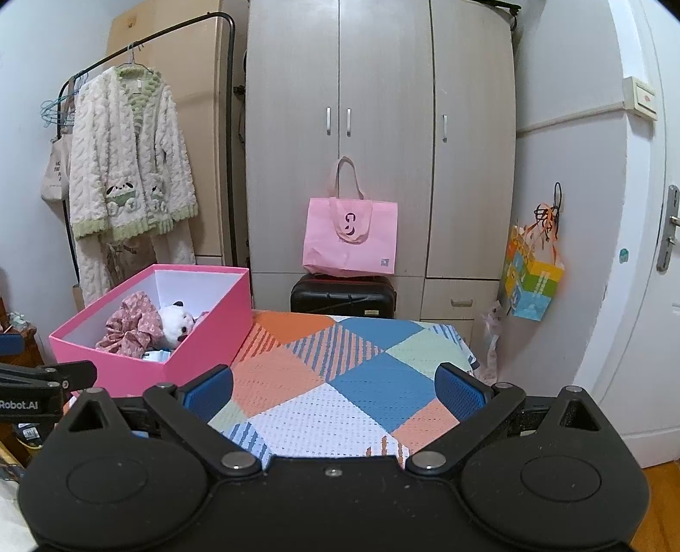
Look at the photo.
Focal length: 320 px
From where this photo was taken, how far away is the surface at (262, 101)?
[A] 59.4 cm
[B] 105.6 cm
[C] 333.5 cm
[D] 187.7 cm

B

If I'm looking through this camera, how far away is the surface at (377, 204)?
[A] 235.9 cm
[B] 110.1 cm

B

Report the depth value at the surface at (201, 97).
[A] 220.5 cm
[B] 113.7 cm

B

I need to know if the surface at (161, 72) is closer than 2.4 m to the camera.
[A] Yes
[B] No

A

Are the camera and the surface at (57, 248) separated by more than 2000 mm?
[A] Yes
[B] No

B

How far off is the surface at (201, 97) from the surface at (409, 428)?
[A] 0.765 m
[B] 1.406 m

B

